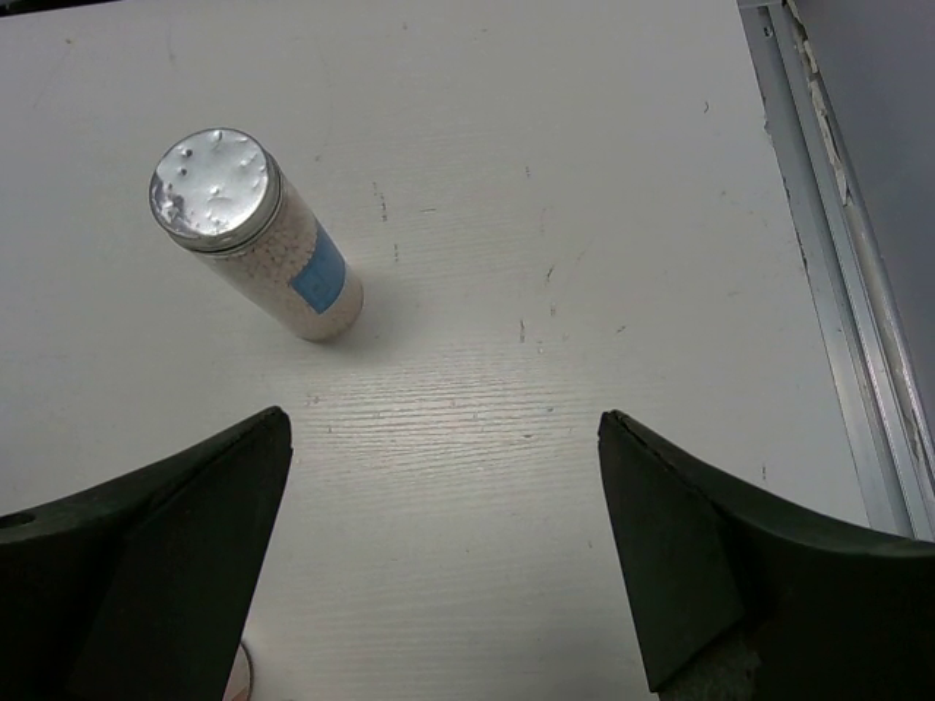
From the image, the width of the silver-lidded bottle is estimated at 5 cm.
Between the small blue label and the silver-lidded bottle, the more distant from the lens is the small blue label.
